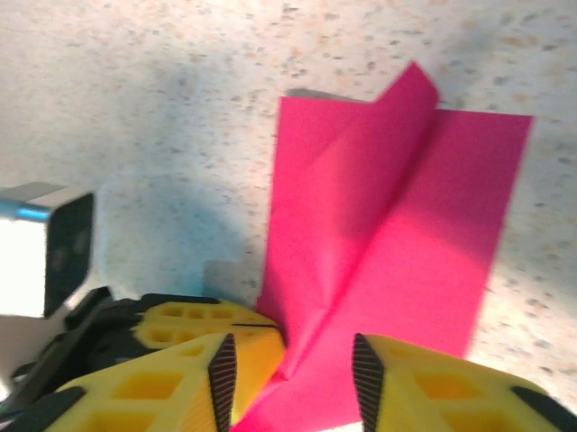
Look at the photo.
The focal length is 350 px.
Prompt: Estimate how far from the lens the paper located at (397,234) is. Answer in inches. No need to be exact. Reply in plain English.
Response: The paper located at (397,234) sits 5 inches from the camera.

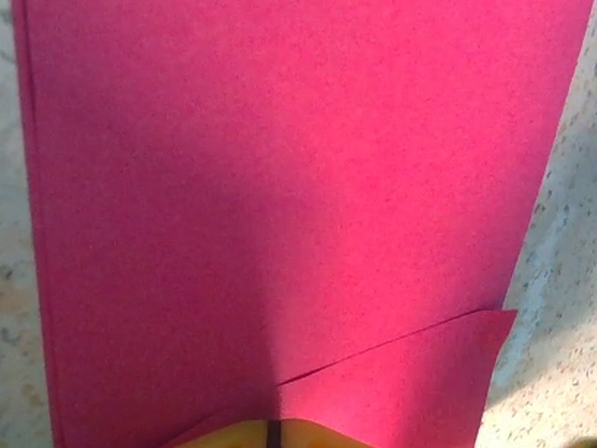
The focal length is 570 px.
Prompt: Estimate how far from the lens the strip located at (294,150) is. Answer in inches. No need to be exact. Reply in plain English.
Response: The strip located at (294,150) sits 3 inches from the camera.

